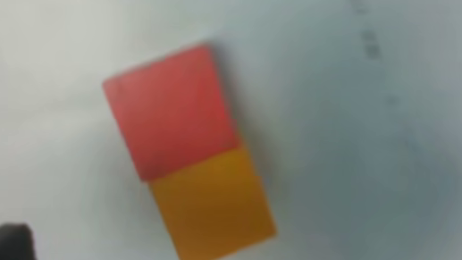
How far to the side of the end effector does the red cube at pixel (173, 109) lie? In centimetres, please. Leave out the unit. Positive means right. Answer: -2.6
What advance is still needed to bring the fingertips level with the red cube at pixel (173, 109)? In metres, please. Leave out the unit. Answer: 0.081
